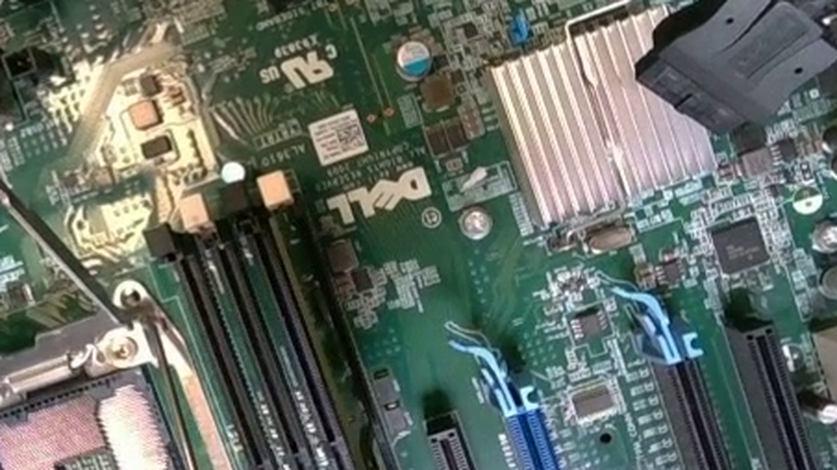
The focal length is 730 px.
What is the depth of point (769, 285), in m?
0.187
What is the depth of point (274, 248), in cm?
18.7
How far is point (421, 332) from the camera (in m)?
0.194
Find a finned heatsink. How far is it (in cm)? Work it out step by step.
Location: (597, 141)
Opposite edges: (573, 34), (629, 203)
Apparent size = √((629 − 573)² + (203 − 34)²) = 178 px
True size ≈ 4.3 cm
Distance = focal length × true size ÷ apparent size = 730 × 4.3 ÷ 178 = 17.6 cm
